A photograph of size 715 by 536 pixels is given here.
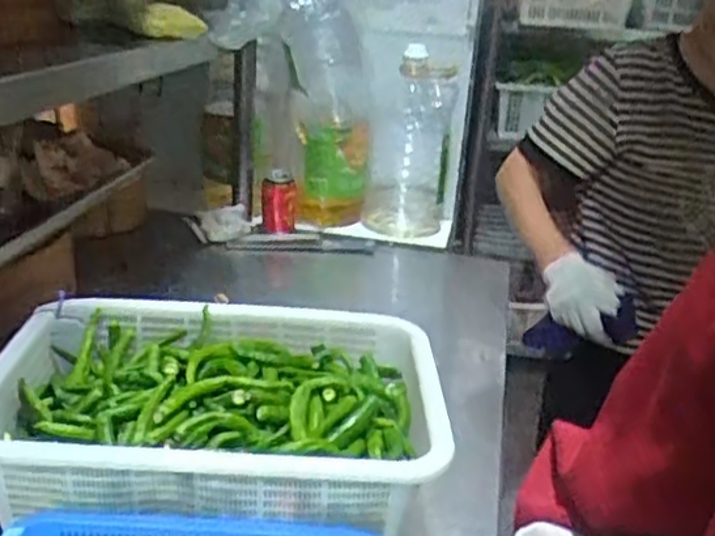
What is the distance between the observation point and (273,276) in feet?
5.124

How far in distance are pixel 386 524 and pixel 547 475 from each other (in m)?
0.295

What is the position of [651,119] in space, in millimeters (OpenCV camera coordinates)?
(404, -204, 1132)

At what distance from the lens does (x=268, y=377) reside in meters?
0.798

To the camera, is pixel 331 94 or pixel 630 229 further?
pixel 331 94

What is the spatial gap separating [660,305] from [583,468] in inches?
35.03

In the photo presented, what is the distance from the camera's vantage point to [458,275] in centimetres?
164.8

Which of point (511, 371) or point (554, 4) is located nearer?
point (511, 371)

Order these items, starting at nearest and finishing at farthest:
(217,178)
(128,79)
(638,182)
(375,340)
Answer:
(375,340), (128,79), (638,182), (217,178)

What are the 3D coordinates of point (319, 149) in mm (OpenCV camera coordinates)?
(-73, -226, 1559)

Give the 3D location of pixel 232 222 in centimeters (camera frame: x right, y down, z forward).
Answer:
(-24.1, -8.7, 155.8)

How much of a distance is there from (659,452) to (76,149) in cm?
102.8

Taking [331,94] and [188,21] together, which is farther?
[331,94]

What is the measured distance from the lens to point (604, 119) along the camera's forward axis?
1313 millimetres

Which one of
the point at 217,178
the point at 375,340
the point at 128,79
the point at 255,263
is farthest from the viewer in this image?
the point at 217,178

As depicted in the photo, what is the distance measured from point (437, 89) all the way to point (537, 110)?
3.535ft

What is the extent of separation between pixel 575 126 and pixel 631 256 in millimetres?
236

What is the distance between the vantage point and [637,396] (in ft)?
1.173

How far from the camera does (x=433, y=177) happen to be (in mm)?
1599

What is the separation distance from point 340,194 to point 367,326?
0.769m

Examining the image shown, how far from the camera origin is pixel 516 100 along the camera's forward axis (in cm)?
246.0

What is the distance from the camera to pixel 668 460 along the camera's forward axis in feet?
1.091

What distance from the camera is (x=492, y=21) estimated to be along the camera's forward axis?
217.6 cm
